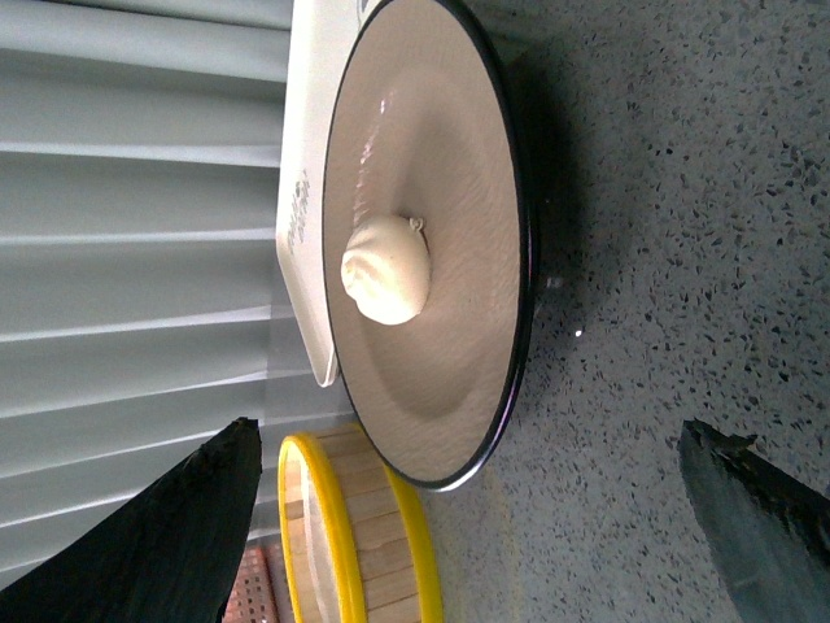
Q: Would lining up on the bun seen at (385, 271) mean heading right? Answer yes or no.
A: no
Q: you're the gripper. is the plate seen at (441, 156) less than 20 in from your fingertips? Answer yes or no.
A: yes
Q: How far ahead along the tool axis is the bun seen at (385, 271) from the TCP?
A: 15.4 cm
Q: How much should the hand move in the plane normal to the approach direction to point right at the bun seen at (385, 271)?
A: left 2.3 cm; down 3.7 cm
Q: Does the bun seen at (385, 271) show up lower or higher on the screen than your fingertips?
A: higher
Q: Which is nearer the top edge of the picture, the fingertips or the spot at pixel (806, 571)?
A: the fingertips
